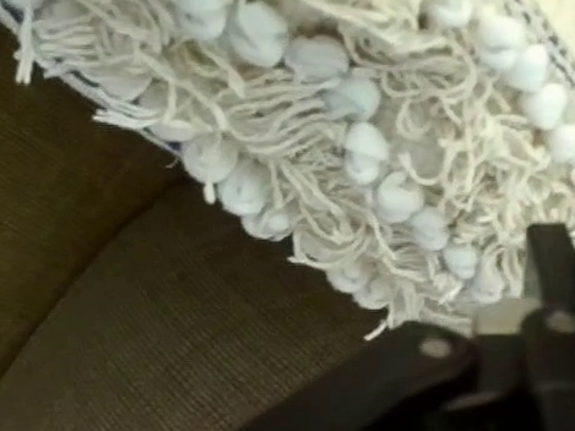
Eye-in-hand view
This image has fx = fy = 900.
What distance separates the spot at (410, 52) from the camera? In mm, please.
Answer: 225
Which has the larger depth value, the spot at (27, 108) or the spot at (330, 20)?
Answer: spot at (27, 108)
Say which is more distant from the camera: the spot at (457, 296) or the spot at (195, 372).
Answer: spot at (195, 372)
